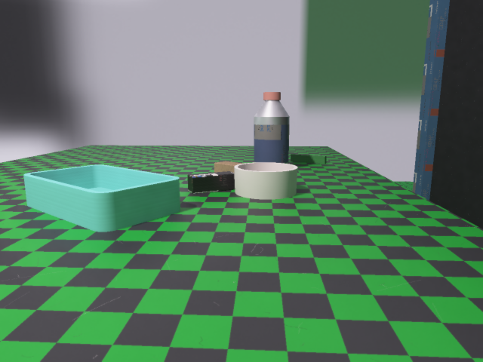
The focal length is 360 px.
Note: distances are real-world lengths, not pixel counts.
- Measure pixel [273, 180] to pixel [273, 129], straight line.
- ~7.9in
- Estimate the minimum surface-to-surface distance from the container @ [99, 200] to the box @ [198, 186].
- ~2.3in
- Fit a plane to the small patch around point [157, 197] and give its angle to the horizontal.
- ~90 degrees
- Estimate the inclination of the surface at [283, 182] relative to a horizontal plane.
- ~88 degrees
